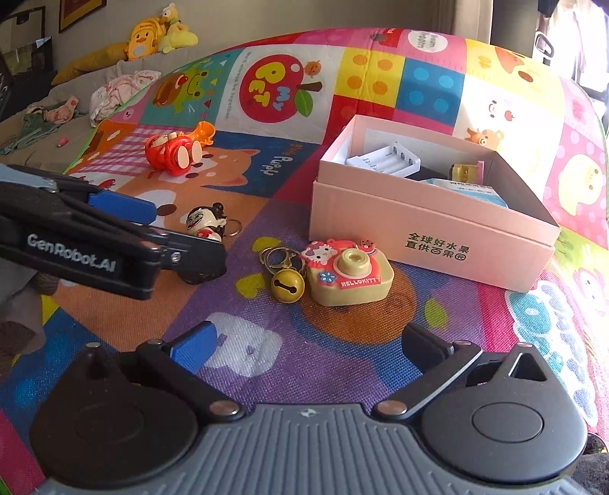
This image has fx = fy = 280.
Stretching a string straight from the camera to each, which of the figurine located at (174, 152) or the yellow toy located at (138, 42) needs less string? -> the figurine
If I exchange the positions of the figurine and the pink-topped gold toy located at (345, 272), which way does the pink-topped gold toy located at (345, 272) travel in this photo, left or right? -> left
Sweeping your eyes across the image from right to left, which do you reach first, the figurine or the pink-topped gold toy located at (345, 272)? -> the pink-topped gold toy
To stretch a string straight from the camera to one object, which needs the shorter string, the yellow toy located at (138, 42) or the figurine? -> the figurine
